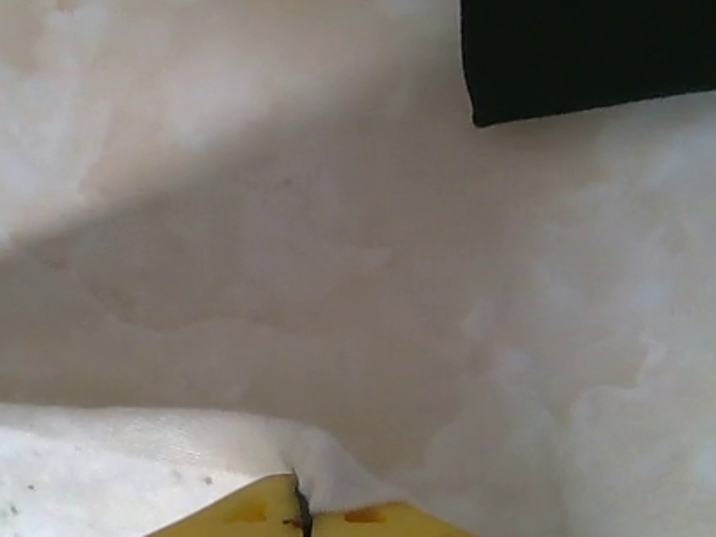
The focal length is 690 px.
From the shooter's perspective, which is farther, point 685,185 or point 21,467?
point 21,467

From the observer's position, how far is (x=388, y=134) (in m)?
0.147

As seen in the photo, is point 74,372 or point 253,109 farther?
point 74,372

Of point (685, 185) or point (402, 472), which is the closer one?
point (685, 185)

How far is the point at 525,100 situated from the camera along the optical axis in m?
0.122

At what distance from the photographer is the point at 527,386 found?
0.151 meters

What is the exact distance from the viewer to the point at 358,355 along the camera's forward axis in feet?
0.520

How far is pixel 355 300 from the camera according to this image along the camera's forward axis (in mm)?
156

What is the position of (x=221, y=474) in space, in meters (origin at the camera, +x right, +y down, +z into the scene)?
(-0.034, 0.052, 0.173)

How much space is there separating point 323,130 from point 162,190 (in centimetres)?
4.2

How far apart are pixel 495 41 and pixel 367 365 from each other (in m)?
0.077

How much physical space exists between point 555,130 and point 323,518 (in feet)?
0.305

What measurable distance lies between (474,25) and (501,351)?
0.070m

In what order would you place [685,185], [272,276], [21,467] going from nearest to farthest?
[685,185] < [272,276] < [21,467]

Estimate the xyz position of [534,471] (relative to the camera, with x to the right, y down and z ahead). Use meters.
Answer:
(0.038, 0.044, 0.154)

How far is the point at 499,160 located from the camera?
14.3 centimetres

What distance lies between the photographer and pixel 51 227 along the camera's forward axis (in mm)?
171

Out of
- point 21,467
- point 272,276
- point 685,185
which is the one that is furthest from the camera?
point 21,467

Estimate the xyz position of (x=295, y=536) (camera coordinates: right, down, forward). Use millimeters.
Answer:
(-7, 29, 75)

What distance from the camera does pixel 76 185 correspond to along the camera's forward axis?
167 millimetres

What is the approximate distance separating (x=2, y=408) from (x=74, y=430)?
0.078 ft

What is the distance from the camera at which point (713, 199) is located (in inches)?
5.35

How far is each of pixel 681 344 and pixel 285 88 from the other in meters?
0.098
